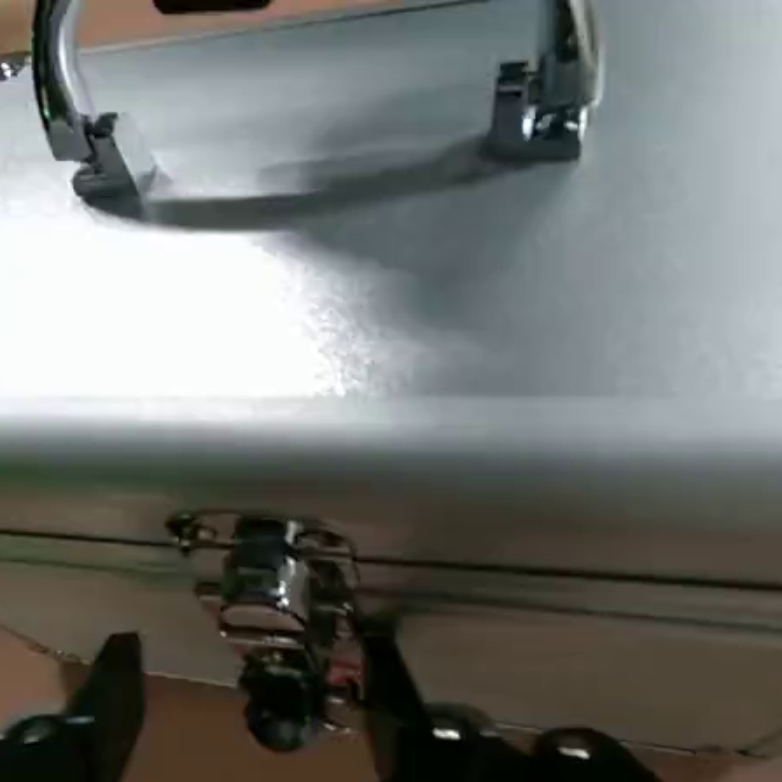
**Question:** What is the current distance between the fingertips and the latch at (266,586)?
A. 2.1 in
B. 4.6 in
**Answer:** A

